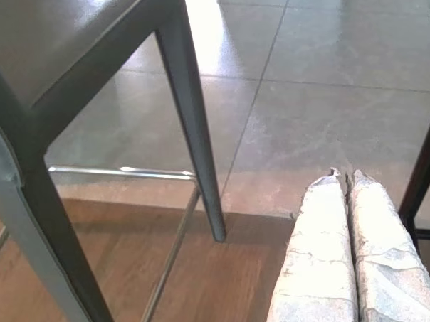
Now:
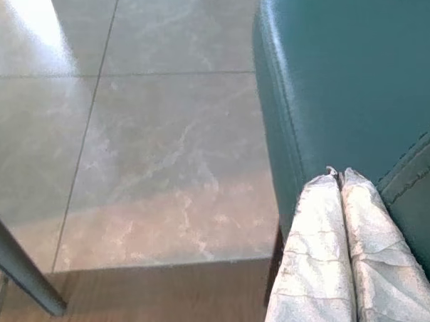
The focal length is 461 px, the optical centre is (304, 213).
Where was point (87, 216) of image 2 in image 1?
[245, 177]
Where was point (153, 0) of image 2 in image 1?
[307, 30]
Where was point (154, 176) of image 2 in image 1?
[299, 156]
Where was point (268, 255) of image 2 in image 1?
hidden
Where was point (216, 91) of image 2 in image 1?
[354, 100]
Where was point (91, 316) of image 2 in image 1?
[244, 246]
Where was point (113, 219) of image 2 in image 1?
[265, 182]
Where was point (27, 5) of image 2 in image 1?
[209, 26]
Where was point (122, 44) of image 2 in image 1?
[280, 59]
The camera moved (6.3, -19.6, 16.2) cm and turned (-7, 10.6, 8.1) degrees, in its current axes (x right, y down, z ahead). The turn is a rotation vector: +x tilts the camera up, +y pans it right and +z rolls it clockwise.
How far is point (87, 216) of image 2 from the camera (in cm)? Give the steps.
Same point in image 1: (245, 177)
Lens distortion: small
Without the rotation = (245, 177) rotated by (7, -10.6, -8.1) degrees = (145, 132)
Shift in y = 132 − 216 = -84 px
Pixels from centre = 132 − 213 = -81 px
Depth = (focal length × move down − pixels from centre × move ahead) / shift = (461 × (-19.6) − (-81) × 16.2) / (-84) = (-9035.6 − (-1312.2)) / (-84) = -7723.4 / (-84) = 91.9 cm
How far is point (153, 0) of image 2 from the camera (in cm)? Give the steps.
Same point in image 1: (307, 30)
Lens distortion: small
Without the rotation = (307, 30) rotated by (7, -10.6, -8.1) degrees = (186, -36)
Shift in y = -36 − 0 = -36 px
Pixels from centre = -36 − 213 = -249 px
Depth = (focal length × move down − pixels from centre × move ahead) / shift = (461 × (-19.6) − (-249) × 16.2) / (-36) = (-9035.6 − (-4033.8)) / (-36) = -5001.8 / (-36) = 138.9 cm
